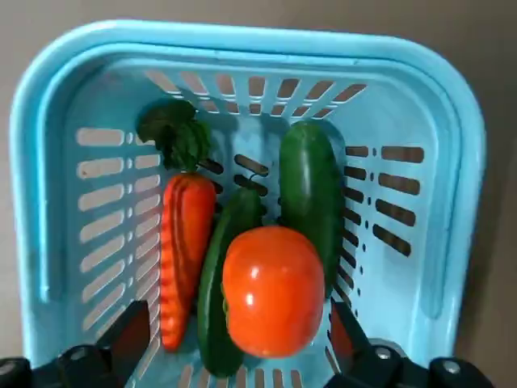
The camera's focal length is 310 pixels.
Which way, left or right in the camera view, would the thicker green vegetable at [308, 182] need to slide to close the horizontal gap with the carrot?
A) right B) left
B)

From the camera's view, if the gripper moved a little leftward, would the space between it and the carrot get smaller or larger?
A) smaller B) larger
A)

